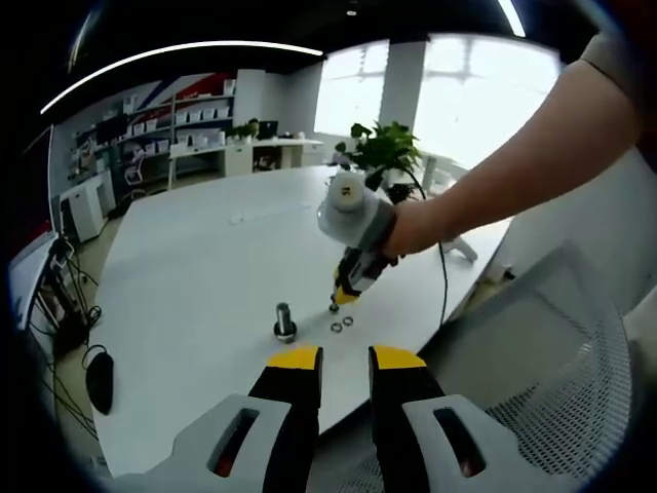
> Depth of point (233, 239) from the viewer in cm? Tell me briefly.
Approximately 52.8 cm.
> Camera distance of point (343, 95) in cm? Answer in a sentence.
Its depth is about 338.2 cm.
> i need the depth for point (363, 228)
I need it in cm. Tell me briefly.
Approximately 23.1 cm.
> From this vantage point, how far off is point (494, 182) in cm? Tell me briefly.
About 17.1 cm.
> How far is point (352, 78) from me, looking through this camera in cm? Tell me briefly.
Depth: 310.1 cm.
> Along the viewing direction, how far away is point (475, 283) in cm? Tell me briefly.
Close to 50.8 cm.
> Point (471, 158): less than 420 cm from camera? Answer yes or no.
yes
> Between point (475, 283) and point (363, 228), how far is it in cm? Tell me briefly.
Just about 45.2 cm.
